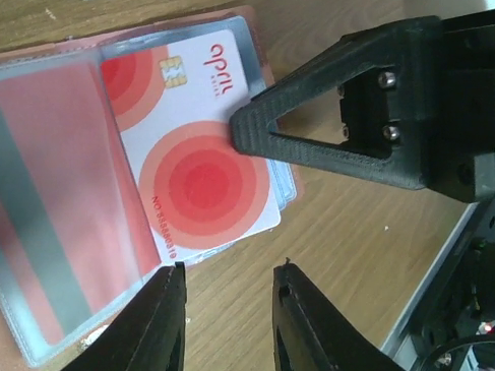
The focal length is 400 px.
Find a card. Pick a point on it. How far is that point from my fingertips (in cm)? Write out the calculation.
Where the fingertips would meet: at (229, 290), depth ≈ 9.5 cm
Card: at (174, 93), depth ≈ 15.5 cm
Forward = object depth - fingertip depth = 15.5 - 9.5 = 6.0 cm
Right of the fingertips ≈ -2.1 cm
Down from the fingertips ≈ -5.5 cm
Straight-line distance = sqrt(forward^2 + right^2 + down^2) = sqrt(6.0^2 + (-2.1)^2 + (-5.5)^2) = 8.4 cm
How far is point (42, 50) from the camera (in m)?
0.144
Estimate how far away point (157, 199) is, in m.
0.157
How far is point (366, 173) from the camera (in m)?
0.157
